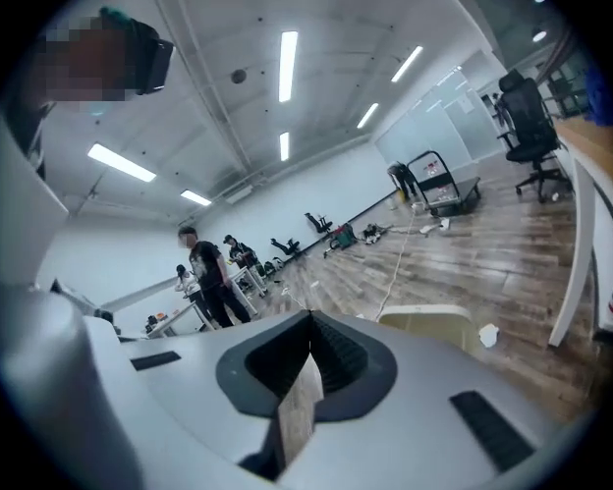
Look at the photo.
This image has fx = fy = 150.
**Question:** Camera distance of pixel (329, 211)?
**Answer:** 5633 millimetres

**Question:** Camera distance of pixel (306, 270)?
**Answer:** 3259 millimetres

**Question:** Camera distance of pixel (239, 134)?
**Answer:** 3010 millimetres

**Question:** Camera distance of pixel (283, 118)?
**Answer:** 3292 millimetres

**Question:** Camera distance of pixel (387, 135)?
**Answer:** 4638 millimetres

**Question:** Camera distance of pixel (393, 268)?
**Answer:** 1418 millimetres

